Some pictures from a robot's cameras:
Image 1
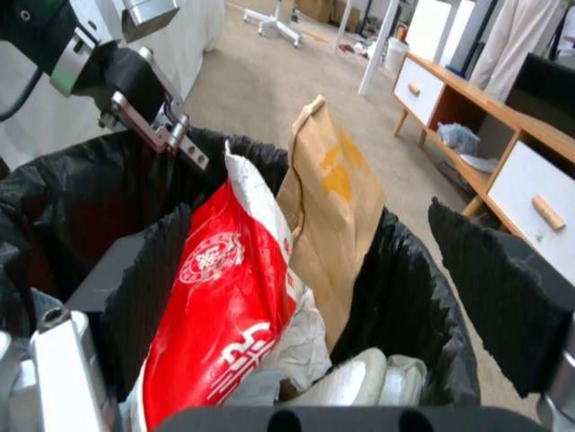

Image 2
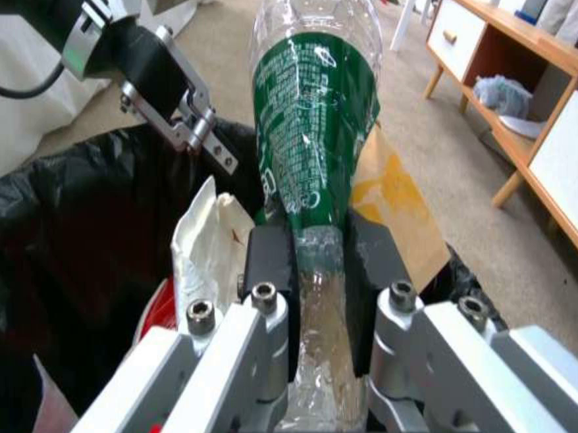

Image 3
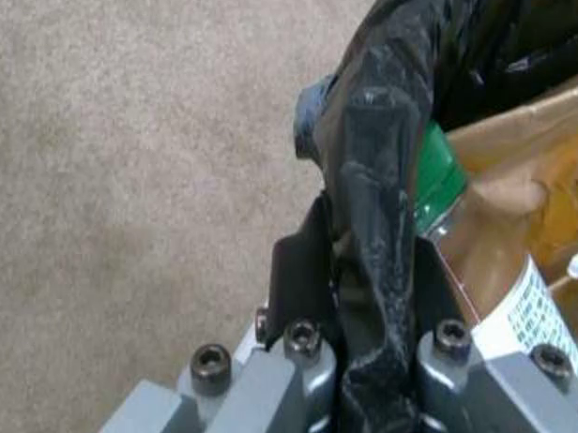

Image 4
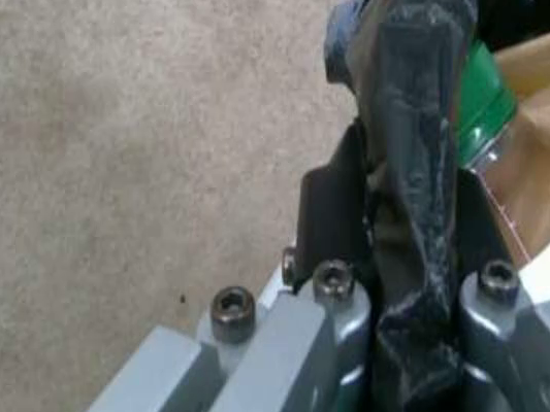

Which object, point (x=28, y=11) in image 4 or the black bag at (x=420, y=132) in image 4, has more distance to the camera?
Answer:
Point (x=28, y=11) in image 4.
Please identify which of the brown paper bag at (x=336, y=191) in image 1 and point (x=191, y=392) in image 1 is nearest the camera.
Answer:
Point (x=191, y=392) in image 1.
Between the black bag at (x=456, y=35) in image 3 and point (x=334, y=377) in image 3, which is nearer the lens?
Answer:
Point (x=334, y=377) in image 3.
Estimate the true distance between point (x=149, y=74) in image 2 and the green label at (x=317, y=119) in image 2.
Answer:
124 mm.
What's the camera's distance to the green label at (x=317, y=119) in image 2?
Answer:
107 mm.
